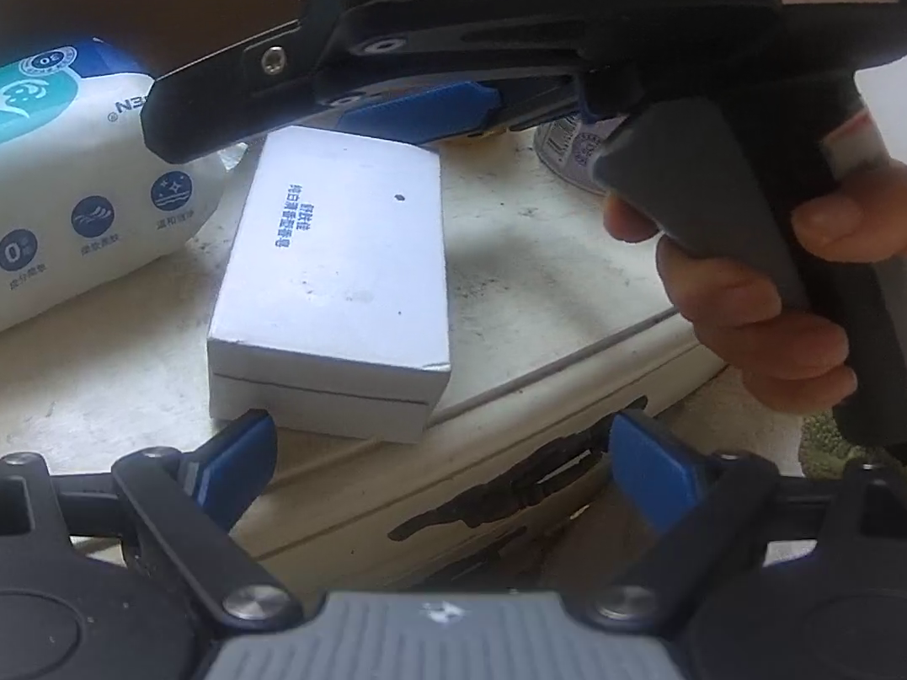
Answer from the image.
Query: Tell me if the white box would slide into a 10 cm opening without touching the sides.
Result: yes
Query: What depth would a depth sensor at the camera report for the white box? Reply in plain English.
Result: The white box appears at a camera distance of 15.8 cm.
